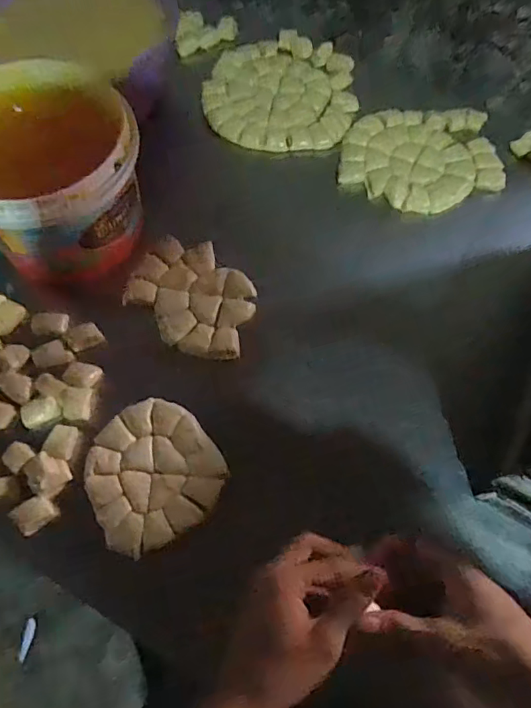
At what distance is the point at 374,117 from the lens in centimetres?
78.4

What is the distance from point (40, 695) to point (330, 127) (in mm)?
1545

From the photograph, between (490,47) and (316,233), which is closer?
(316,233)

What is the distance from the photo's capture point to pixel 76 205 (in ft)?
1.774

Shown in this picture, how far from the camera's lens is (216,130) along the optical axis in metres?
0.765

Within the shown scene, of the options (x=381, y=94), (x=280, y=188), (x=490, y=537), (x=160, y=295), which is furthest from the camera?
(x=381, y=94)

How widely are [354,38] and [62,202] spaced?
91.4cm

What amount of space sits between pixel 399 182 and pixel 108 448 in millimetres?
537

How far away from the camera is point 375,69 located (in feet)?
3.818

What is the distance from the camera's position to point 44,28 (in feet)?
2.262

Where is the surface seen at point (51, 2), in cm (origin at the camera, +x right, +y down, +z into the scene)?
(-28.7, -47.2, 68.2)

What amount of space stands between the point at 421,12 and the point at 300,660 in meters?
1.196

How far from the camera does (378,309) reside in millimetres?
744

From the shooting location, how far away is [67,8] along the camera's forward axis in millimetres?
689

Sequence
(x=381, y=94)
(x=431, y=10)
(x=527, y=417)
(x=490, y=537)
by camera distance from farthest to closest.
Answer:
(x=381, y=94) > (x=431, y=10) > (x=490, y=537) > (x=527, y=417)

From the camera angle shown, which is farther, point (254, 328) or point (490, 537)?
point (254, 328)

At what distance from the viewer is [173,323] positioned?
0.640m

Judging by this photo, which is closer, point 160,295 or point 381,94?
point 160,295

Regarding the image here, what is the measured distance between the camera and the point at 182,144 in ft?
2.533

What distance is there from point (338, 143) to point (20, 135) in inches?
17.31

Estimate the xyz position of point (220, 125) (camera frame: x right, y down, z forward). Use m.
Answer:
(-0.067, -0.343, 0.761)

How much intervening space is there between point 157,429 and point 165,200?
1.233 ft

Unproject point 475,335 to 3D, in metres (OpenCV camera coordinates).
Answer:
(0.281, -0.025, 0.680)
